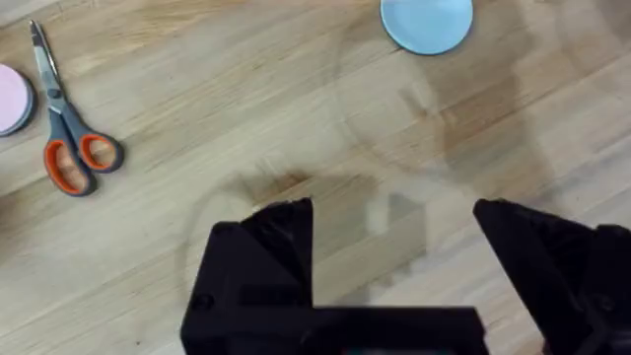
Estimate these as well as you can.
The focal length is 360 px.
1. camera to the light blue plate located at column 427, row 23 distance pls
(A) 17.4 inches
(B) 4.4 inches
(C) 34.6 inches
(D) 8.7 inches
A
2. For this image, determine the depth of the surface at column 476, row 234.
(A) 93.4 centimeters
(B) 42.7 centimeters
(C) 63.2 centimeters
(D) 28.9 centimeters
B
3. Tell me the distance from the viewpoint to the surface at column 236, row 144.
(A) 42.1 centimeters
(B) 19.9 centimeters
A
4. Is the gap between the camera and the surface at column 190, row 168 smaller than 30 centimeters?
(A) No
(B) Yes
A
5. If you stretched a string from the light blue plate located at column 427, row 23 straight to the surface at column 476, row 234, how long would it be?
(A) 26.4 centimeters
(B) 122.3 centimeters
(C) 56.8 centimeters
A
